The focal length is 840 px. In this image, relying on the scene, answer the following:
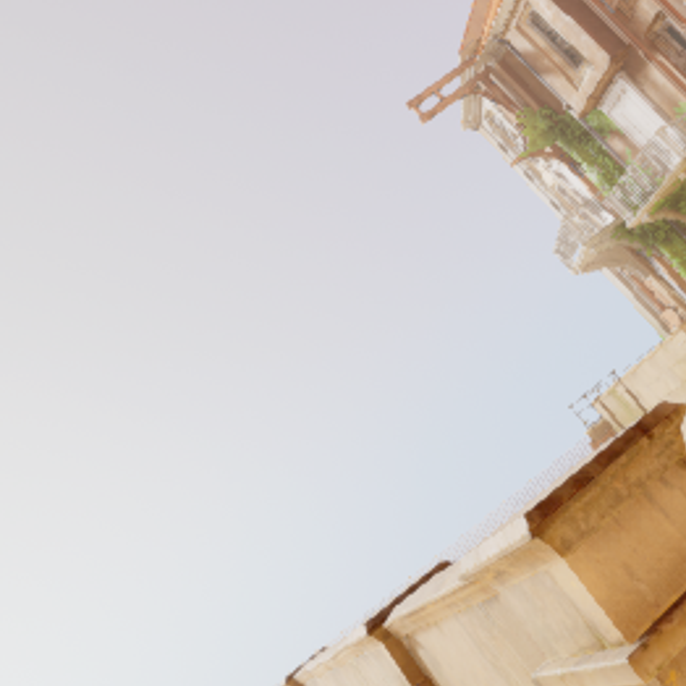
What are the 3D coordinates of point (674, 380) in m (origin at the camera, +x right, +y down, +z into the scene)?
(9.03, 0.89, 22.61)

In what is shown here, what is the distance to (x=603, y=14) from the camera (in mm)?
23818

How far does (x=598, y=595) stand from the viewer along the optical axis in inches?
78.1

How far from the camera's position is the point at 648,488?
2101 mm

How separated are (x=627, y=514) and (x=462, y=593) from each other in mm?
1040

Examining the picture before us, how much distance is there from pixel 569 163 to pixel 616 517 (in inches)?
1110

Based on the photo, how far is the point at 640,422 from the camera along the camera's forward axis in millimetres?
2129

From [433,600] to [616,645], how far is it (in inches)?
50.2

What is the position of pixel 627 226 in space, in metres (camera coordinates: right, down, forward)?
(8.92, -3.74, 25.51)

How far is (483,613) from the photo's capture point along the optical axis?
296 cm

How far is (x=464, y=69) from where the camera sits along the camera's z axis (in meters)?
29.9

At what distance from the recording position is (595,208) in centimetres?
3013

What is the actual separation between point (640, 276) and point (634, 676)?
30045 millimetres

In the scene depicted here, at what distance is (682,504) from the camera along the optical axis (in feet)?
6.88

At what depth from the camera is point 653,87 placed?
2422cm

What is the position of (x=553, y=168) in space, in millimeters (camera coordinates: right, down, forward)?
(8050, -6709, 30789)
